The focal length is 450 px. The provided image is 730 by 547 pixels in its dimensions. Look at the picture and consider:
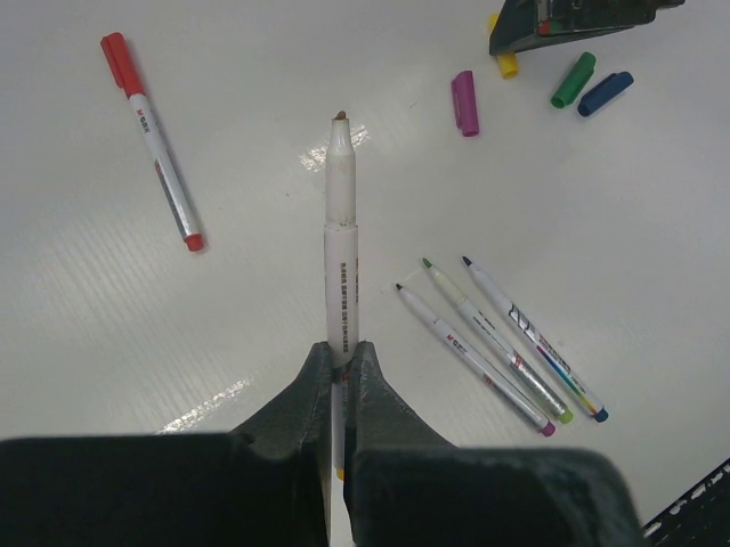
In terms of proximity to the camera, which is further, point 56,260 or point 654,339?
point 654,339

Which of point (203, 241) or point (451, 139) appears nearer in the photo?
point (203, 241)

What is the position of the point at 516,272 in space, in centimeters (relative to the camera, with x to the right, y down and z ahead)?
(9.4, -0.3, 28.7)

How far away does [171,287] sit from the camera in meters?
0.26

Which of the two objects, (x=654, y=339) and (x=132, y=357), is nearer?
(x=132, y=357)

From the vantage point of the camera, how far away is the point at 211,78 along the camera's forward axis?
27.8 centimetres

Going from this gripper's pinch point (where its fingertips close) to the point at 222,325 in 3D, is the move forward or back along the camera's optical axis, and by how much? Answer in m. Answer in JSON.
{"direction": "forward", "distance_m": 0.114}

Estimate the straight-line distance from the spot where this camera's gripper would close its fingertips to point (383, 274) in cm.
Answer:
13.2

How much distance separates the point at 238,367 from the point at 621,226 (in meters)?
0.27

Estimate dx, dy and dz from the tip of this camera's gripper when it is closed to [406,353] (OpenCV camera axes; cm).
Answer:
(3.0, 2.2, 12.5)

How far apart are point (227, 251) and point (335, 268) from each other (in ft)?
0.53

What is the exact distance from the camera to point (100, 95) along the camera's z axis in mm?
269

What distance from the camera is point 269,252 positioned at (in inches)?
10.65

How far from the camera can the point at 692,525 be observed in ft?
0.93

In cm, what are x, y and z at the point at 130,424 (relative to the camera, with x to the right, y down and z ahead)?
(-13.7, 8.4, 25.1)

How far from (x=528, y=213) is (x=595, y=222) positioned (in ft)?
0.16

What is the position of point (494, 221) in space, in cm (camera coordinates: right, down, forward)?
(8.1, -3.6, 28.9)

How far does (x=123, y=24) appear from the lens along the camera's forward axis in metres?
0.28

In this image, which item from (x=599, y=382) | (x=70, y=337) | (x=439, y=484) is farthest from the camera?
(x=599, y=382)

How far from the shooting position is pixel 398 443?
7.2cm

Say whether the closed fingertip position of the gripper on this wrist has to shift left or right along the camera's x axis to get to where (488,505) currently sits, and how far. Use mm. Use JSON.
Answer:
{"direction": "right", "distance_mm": 17}

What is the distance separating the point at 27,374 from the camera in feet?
0.81

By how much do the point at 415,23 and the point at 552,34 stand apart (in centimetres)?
11.3

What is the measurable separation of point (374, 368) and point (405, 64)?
0.801 feet

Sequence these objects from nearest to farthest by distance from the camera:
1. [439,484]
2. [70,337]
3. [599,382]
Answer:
[439,484]
[70,337]
[599,382]

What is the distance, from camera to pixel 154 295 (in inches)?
10.23

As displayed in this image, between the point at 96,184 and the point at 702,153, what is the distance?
1.329ft
